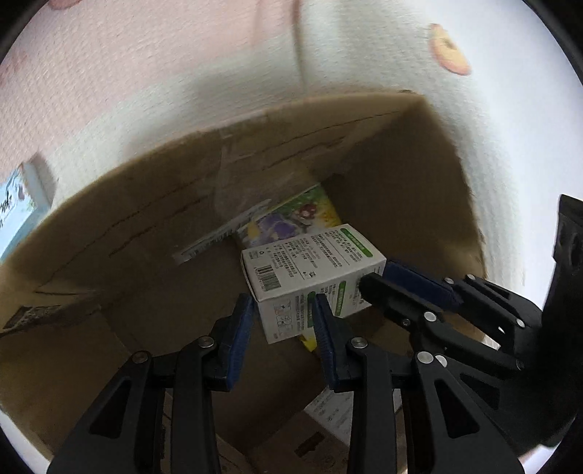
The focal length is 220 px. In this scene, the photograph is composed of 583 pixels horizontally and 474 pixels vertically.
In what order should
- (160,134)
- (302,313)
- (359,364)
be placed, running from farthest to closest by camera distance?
(160,134), (302,313), (359,364)

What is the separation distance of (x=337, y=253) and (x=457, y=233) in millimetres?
127

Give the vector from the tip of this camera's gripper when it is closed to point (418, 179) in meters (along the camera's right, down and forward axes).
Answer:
(0.121, -0.091, 0.047)

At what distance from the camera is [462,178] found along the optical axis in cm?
14.4

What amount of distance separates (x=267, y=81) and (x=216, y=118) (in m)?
0.081

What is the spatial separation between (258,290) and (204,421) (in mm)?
80

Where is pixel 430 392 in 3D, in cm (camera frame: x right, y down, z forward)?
(4.3, 4.7, 4.6)

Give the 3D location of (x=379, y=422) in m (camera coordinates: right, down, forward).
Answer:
(0.024, 0.047, 0.040)

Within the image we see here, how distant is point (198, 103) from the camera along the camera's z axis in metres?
0.214

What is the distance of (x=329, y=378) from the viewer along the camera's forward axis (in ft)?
0.223

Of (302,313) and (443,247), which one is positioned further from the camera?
(443,247)

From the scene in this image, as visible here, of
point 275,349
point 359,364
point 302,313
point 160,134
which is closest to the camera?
point 359,364

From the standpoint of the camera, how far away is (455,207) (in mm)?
159

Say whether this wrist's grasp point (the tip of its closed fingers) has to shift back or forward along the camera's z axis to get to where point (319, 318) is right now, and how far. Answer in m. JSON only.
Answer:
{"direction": "back", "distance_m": 0.031}

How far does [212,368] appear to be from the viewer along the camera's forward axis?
65 millimetres

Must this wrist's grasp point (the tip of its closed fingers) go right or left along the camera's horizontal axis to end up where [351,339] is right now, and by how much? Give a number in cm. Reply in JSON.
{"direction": "right", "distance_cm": 2.4}

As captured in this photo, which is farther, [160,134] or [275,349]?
[275,349]

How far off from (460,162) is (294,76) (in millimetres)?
206

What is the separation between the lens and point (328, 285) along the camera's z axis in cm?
12.8

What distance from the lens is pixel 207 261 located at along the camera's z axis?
233mm

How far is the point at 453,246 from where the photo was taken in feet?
0.556

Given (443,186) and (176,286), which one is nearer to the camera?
(443,186)

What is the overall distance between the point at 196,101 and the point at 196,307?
0.238 m

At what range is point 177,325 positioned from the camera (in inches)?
8.24

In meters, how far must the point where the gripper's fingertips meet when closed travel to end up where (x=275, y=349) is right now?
0.158

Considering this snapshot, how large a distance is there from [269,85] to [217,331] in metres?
0.276

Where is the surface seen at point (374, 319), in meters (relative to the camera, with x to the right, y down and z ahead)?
(0.110, 0.101, 0.259)
